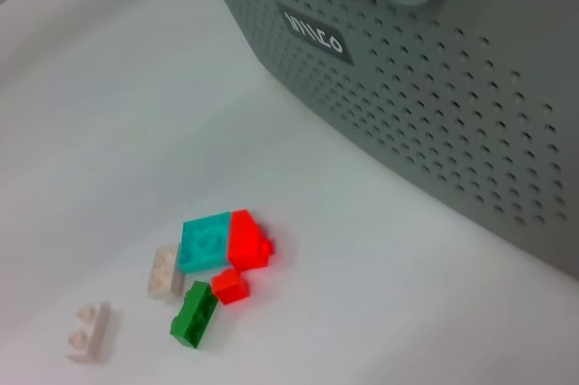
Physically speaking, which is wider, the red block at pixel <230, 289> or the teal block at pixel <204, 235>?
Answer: The teal block.
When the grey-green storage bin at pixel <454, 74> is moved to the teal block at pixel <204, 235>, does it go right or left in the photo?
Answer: Left.
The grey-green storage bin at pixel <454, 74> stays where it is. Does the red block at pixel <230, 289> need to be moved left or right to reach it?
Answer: Right.
